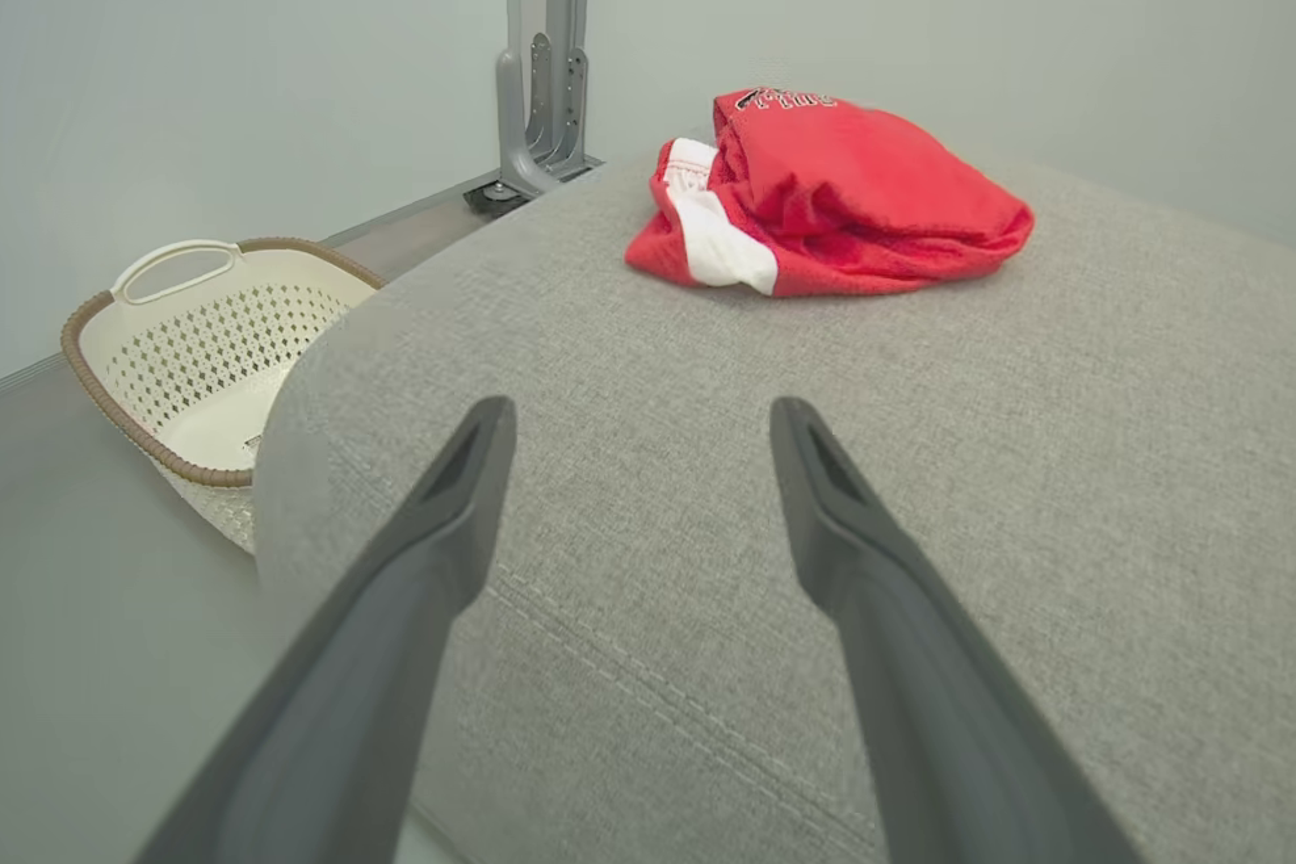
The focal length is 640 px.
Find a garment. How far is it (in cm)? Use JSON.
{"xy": [829, 204], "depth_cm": 27.2}
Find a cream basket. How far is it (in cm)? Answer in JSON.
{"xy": [181, 355], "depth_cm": 63.8}
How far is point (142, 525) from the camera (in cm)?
50.0
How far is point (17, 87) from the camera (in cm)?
48.0
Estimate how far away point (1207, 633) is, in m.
0.181
